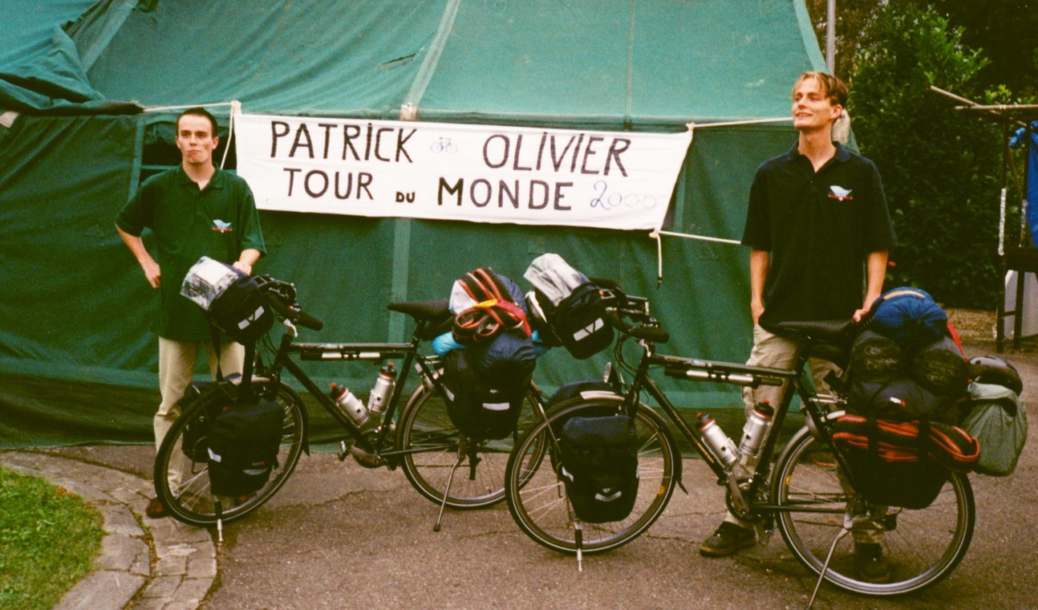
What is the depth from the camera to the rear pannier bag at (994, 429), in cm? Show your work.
Edge pixels: (992, 383), (992, 476)
Physical size across the line of sight ≈ 36.7 cm
Size in pixels = 476 - 383 = 93 px
Focal length ≈ 1000 px
Depth = focal length × physical size / size in pixels = 1000 × 36.7 / 93 = 394.6 cm
